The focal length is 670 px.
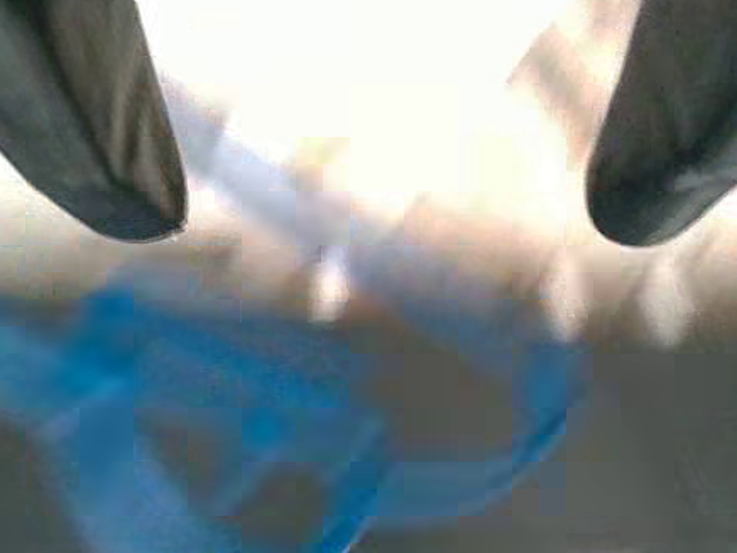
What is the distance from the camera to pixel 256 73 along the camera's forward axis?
862 millimetres

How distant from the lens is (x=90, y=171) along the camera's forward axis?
7.5cm

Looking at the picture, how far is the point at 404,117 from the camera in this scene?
0.929 metres

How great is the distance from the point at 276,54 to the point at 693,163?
827 mm

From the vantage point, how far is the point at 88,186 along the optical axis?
0.257 ft

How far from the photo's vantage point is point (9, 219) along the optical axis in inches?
38.72

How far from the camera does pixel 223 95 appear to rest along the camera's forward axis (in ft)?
2.880

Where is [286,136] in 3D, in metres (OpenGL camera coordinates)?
(-0.112, 0.194, -0.930)

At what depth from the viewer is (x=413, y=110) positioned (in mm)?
924

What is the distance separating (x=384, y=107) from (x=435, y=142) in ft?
0.319

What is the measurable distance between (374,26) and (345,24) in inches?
1.40

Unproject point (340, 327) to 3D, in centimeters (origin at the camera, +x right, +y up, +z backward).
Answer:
(-3.6, -6.6, -88.6)

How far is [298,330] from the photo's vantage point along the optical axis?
2.839 ft

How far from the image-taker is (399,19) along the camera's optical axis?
0.831m

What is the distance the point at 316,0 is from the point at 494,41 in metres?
0.233

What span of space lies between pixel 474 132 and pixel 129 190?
0.920 metres

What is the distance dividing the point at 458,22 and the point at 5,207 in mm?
686

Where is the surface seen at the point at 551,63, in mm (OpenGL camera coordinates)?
(243, 282, -898)
